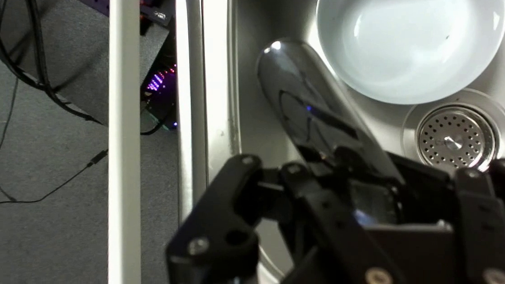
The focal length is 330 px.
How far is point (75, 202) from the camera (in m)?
1.44
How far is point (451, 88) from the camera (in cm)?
32.3
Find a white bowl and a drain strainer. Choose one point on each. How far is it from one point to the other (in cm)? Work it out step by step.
White bowl: pixel (413, 11), depth ≈ 38.3 cm
Drain strainer: pixel (455, 141), depth ≈ 37.6 cm
Difference across the image ≈ 15.6 cm
Depth difference = 38.3 - 37.6 = 0.7 cm
Straight-line distance = √(difference across the image² + depth difference²) = √(15.6² + 0.7²) = 15.6 cm
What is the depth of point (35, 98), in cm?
153.7
